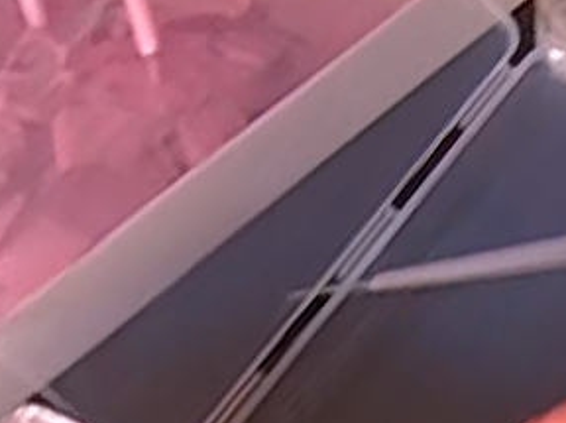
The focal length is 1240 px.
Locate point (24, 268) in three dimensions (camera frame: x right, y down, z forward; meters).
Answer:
(-0.077, 0.017, 0.383)

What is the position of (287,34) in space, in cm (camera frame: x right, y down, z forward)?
(0.2, -6.7, 47.5)

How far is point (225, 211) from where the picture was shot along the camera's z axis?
406 millimetres

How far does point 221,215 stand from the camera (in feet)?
1.330

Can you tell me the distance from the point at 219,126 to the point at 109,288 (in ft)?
0.234

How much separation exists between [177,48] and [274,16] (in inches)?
1.93

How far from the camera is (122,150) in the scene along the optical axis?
1.361 feet

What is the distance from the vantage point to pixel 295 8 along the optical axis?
1.595 ft

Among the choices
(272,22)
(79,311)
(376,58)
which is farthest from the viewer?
(272,22)

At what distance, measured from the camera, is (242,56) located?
1.476 ft

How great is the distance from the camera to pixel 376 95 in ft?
1.398

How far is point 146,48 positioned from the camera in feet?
1.436

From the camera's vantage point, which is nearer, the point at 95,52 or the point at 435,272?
the point at 435,272

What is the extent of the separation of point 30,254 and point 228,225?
0.206ft

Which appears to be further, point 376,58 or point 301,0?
point 301,0

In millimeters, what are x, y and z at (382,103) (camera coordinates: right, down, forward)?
(34, -37, 428)

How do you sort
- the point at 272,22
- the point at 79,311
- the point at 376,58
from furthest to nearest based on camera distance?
the point at 272,22 > the point at 376,58 > the point at 79,311

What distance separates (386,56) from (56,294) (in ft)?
0.449

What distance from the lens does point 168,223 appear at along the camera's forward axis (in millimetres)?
396

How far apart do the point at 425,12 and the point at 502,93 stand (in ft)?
0.127

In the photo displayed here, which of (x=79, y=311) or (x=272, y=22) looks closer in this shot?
(x=79, y=311)

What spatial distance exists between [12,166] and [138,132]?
4.2cm

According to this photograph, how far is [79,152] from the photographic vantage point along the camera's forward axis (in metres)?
0.418
